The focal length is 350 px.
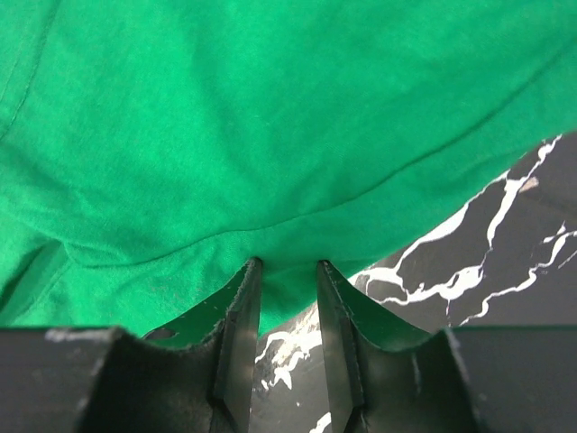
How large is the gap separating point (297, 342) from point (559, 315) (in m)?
0.12

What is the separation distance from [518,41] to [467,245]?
7.9 cm

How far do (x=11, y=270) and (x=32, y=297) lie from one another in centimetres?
1.4

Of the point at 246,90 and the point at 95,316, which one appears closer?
the point at 246,90

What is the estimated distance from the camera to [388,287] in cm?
15.8

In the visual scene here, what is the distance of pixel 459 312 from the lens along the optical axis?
6.36 inches

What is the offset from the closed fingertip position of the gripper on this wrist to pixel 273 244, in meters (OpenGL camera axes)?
(-0.006, 0.010, 0.009)

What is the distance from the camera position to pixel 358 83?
12.4 cm

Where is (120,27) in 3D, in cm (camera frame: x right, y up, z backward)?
(-5.7, 6.4, -11.6)

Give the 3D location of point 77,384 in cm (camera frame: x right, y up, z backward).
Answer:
(-1.9, -1.4, -3.1)

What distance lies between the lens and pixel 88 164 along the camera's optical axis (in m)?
0.13

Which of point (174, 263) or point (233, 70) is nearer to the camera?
point (233, 70)

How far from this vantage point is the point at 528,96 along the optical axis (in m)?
0.12

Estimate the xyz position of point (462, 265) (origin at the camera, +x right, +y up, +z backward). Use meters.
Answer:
(0.074, -0.020, -0.154)

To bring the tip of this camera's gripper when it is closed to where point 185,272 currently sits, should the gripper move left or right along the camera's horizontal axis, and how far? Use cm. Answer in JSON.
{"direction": "left", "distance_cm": 4.2}

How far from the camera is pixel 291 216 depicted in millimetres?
137

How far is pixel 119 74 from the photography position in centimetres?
12.2

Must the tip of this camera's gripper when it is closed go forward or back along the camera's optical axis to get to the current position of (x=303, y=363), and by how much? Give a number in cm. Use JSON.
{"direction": "forward", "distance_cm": 2.2}

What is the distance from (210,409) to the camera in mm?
63

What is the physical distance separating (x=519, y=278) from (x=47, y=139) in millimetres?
201

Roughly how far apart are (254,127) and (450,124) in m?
0.07

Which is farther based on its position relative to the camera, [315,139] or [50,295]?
[50,295]

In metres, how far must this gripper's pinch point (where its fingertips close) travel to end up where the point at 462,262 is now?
0.08

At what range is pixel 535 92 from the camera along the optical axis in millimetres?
121

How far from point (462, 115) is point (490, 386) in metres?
0.12
